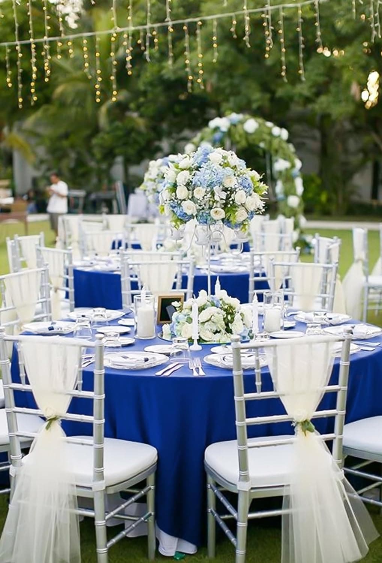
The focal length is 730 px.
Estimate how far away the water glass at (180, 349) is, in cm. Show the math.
Edges: (180, 338), (180, 363)
Physical size ≈ 12.2 cm
Size in pixels = 363 − 338 = 25 px
Distance = focal length × physical size ÷ size in pixels = 730 × 12.2 ÷ 25 = 356.2 cm
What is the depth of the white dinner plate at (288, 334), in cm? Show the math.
Edges: (268, 334), (304, 334)
Physical size ≈ 18.4 cm
Size in pixels = 304 − 268 = 36 px
Distance = focal length × physical size ÷ size in pixels = 730 × 18.4 ÷ 36 = 373.1 cm
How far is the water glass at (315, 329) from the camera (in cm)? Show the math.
Edges: (305, 333), (324, 333)
Physical size ≈ 9.9 cm
Size in pixels = 324 − 305 = 19 px
Distance = focal length × physical size ÷ size in pixels = 730 × 9.9 ÷ 19 = 380.4 cm
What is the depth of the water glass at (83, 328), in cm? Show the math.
Edges: (83, 316), (83, 339)
Physical size ≈ 12.1 cm
Size in pixels = 339 − 316 = 23 px
Distance = focal length × physical size ÷ size in pixels = 730 × 12.1 ÷ 23 = 384.0 cm
